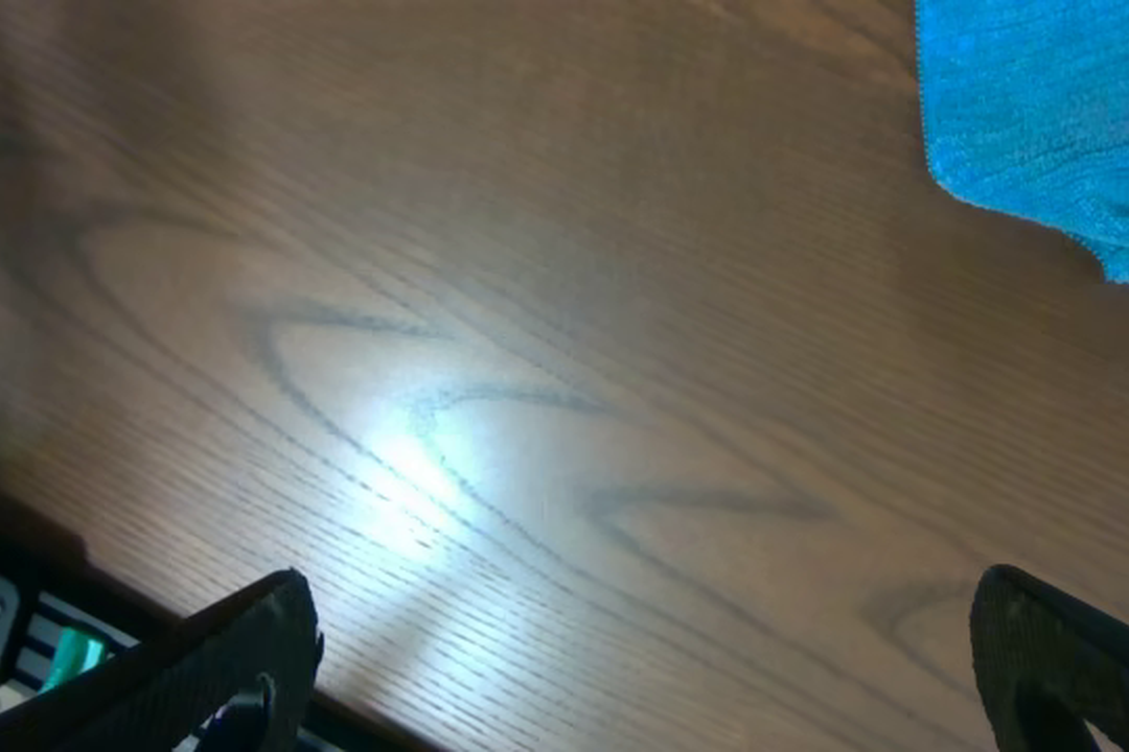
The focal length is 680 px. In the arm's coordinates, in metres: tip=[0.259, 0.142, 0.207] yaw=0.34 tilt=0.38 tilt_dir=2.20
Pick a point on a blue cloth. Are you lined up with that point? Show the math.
Blue cloth: at (1115, 107)
Where the gripper would land: (689, 420)
Error right in the picture ≈ 0.156 m
Error up in the picture ≈ 0.125 m
Picture right, in the arm's axes = (cos(yaw), sin(yaw)) = (cos(0.34), sin(0.34)) = (0.943, 0.333)
Picture up, in the arm's axes = (-sin(yaw), cos(yaw)) = (-0.333, 0.943)
Move = error right * picture right + error up * picture up = 0.156 * (0.943, 0.333) + 0.125 * (-0.333, 0.943) = (0.105, 0.170) m
Target = tip + move = (0.259, 0.142) + (0.105, 0.170) = (0.364, 0.312) m
Length of the move = sqrt(0.105^2 + 0.170^2) = 0.200 m
Lined up (within 0.02 m)? 0.200 >= 0.02, so no
